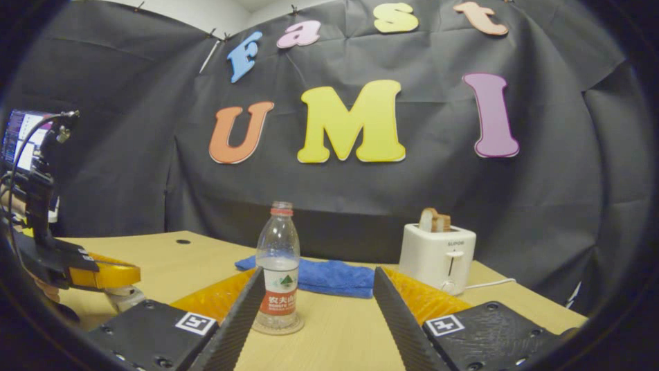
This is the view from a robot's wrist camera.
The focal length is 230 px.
(1) Where along the depth axis is the point at (235, 20), counting from the camera? No need to be exact. Don't use digits.
Solution: fifty-six inches
(2) the depth at the point at (259, 224)? No need to be exact. Don't use digits.
Solution: thirty-one inches
(3) ok so the point at (304, 230) and the point at (364, 329), which one is further away from the camera in this shot
Solution: the point at (304, 230)
(4) Which object has the greater depth, the point at (372, 200) or the point at (185, 207)?
Solution: the point at (185, 207)
